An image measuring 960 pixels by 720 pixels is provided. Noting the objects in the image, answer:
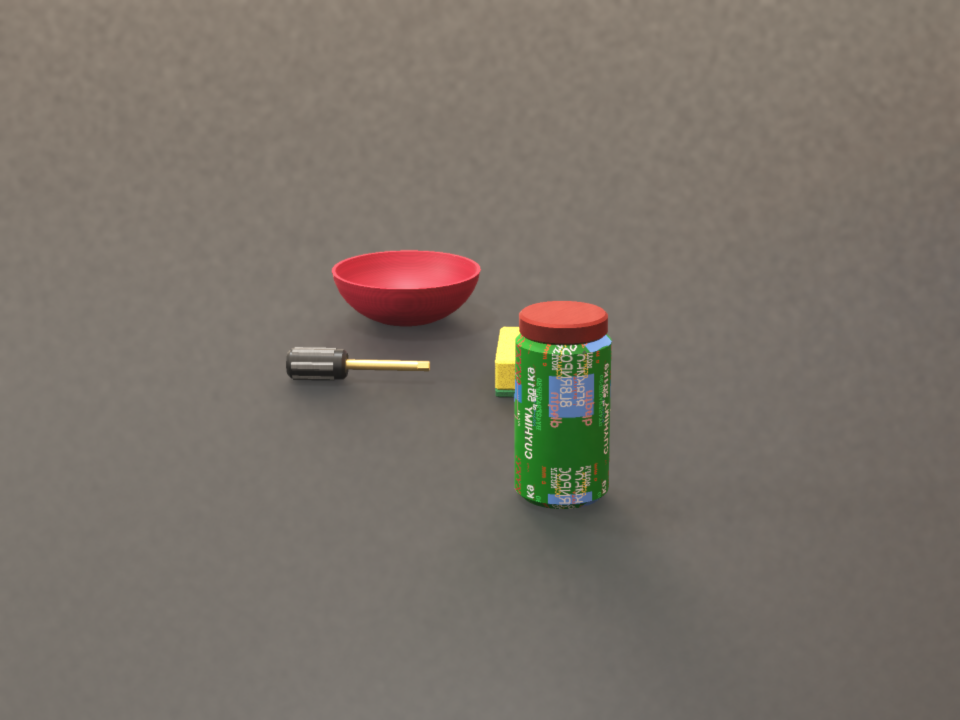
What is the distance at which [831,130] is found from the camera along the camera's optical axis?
2.662 meters

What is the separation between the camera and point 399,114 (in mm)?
2788

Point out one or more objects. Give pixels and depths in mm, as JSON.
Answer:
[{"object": "screwdriver", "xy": [338, 364], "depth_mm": 1593}]

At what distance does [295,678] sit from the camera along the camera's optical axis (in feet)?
3.580

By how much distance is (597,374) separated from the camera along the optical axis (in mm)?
1307

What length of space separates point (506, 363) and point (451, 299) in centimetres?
19.3

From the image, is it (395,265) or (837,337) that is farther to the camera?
(395,265)

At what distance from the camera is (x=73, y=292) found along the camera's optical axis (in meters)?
1.873

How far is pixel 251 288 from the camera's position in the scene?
188.5cm

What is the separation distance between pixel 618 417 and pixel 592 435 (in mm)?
202

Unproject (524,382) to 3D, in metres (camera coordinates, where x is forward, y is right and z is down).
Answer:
(1.314, 0.031, 0.016)

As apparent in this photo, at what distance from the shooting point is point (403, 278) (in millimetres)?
1835

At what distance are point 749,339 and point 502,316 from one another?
236 millimetres

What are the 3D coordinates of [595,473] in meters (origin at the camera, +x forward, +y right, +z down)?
(1.329, 0.081, 0.080)

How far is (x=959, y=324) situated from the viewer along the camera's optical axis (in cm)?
176.1

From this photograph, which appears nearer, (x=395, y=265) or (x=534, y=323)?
(x=534, y=323)

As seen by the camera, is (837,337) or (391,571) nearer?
(391,571)

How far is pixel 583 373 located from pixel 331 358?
354 millimetres
